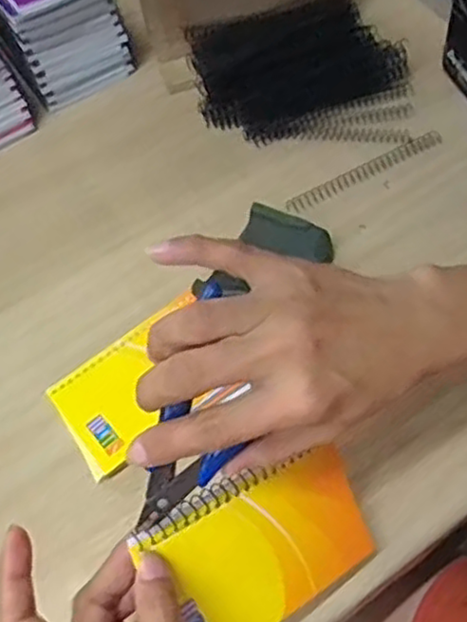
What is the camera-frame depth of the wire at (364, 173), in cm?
58.1
